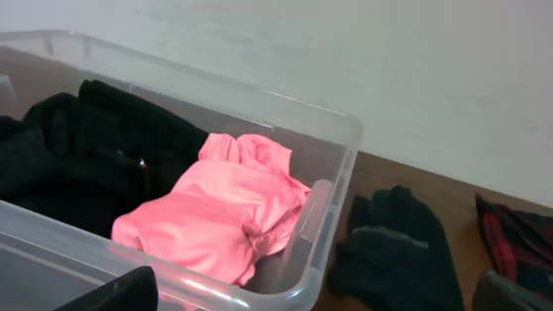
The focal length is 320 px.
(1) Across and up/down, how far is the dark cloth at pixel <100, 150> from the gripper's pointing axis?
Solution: Left 20.8 cm; down 3.3 cm
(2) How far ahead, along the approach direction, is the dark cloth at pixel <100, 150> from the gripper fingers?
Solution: 21.8 cm
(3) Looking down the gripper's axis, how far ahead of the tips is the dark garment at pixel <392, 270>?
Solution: 17.4 cm
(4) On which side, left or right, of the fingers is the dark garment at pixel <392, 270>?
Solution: Right
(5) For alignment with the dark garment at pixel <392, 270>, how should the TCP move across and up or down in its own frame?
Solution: Right 7.5 cm; down 14.1 cm
